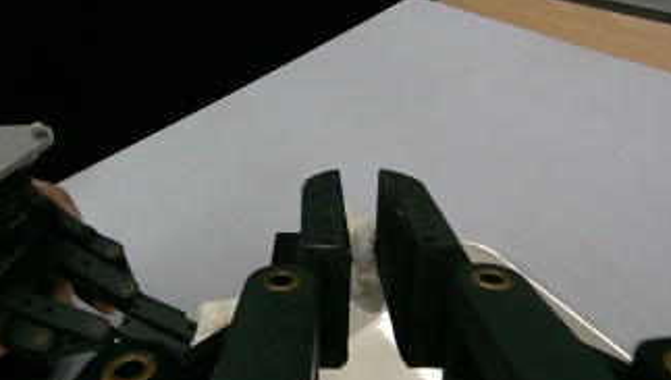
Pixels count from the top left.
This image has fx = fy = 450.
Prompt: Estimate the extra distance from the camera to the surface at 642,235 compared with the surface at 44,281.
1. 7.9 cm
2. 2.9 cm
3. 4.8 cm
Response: 3

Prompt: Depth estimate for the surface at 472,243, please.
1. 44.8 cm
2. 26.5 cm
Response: 2

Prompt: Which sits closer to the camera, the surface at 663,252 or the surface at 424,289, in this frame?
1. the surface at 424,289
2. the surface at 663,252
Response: 1

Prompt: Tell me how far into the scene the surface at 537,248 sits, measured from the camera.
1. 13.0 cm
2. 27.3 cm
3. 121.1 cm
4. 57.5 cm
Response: 2

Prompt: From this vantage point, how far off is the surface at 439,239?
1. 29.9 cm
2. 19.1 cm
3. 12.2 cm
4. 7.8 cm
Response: 4

